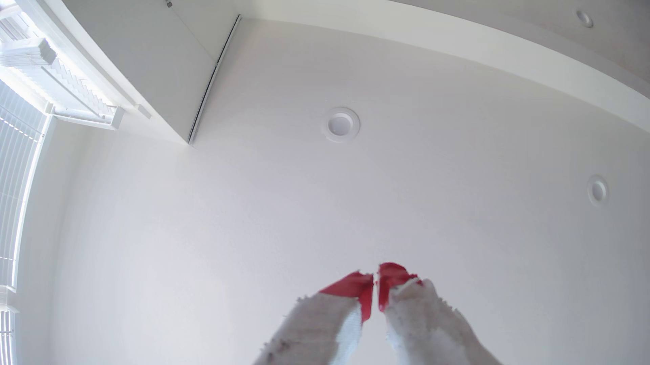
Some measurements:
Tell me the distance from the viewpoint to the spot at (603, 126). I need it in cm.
120.5

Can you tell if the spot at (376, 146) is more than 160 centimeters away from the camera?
no

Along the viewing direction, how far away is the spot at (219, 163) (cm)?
118.3

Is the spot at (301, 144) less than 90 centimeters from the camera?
no

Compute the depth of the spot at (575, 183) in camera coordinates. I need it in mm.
1156

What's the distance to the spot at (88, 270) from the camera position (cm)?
109.7

